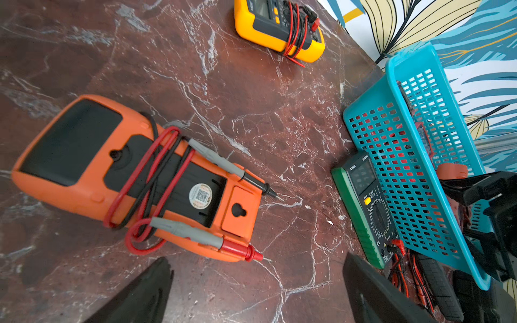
Input: Sweeping across the image from its right edge, which of the orange multimeter at (76, 165) or the green-edged multimeter at (356, 179) would the gripper draw level with first?
Output: the green-edged multimeter
Input: If the basket at (381, 127) were nudged toward the picture's centre line, which way would it travel, left or right?
Output: left
Input: If pixel size alone were used to judge real size, would that method underestimate or overestimate the orange multimeter at (76, 165) relative to the green-edged multimeter at (356, 179)?
Output: overestimate
Input: To put the orange multimeter at (76, 165) at the image centre by turning the camera, should the camera turn right or left?
Output: left
